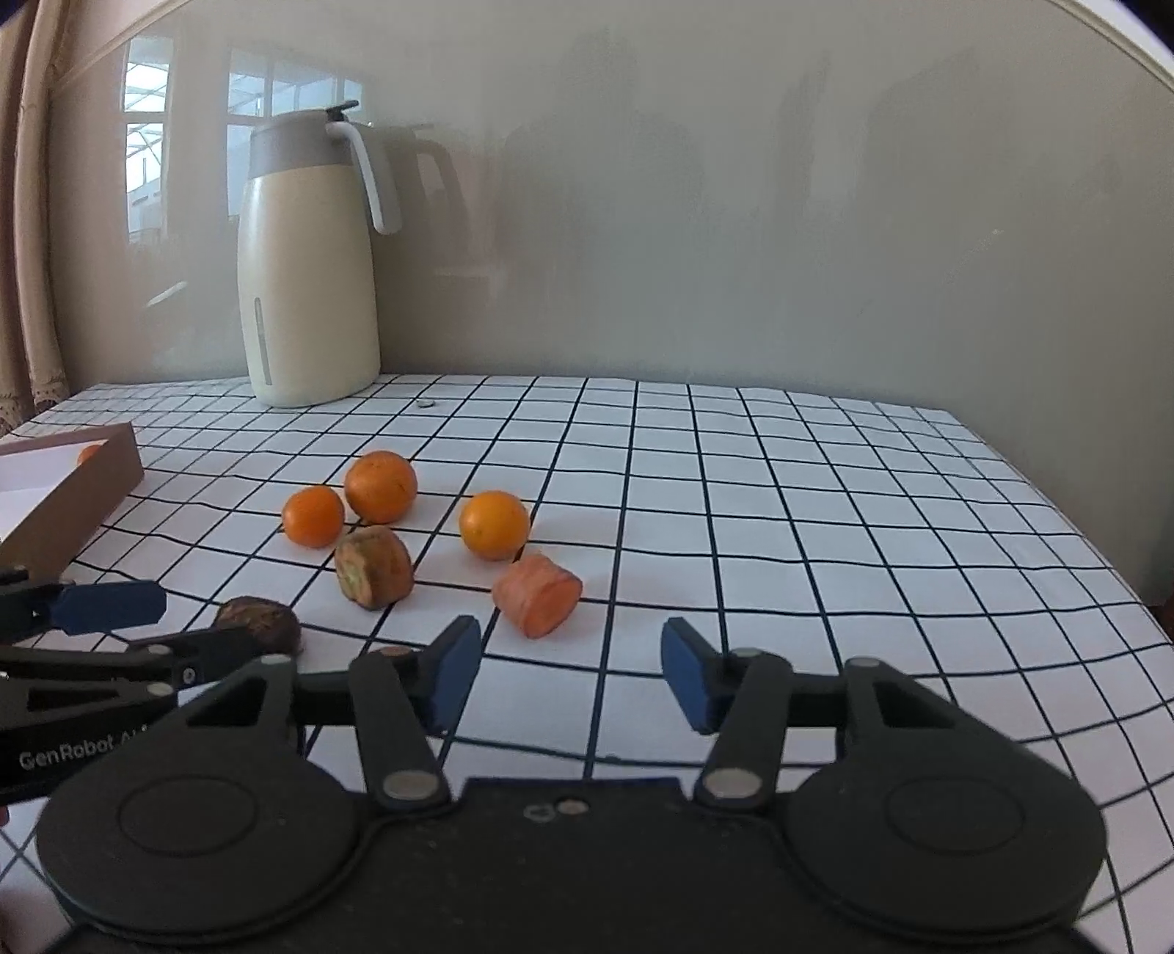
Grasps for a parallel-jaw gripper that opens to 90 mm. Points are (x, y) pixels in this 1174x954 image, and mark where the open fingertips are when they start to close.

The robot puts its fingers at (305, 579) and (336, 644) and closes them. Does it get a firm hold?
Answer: No

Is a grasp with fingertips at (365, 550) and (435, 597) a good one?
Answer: Yes

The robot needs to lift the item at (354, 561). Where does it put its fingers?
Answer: [[319, 594], [434, 567]]

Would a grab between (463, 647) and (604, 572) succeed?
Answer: Yes

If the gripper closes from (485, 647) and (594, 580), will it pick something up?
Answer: Yes

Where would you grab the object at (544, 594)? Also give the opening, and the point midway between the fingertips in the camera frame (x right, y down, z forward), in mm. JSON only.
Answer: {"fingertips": [[467, 608], [607, 602]], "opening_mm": 58, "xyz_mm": [-15, 43, 222]}

